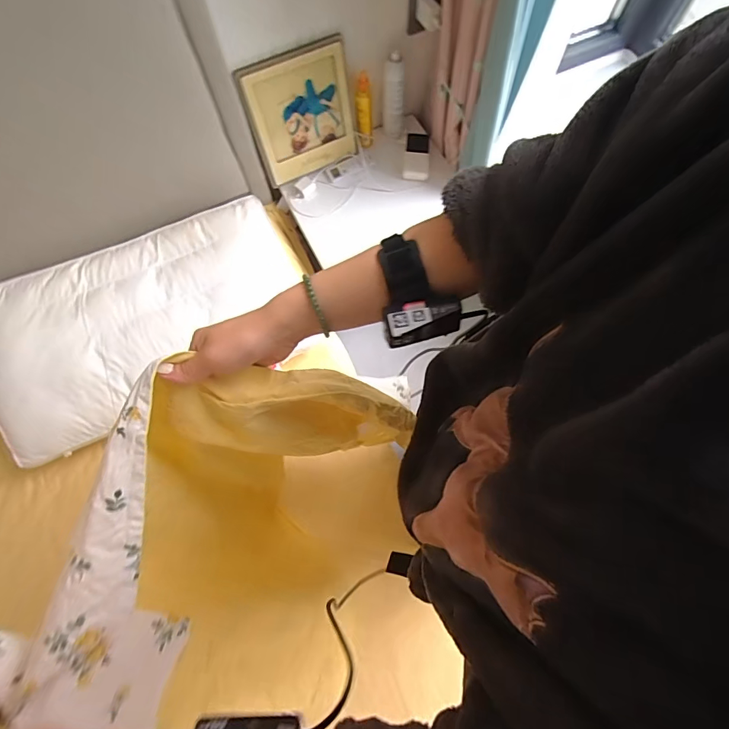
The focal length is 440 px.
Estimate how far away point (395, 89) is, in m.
1.087
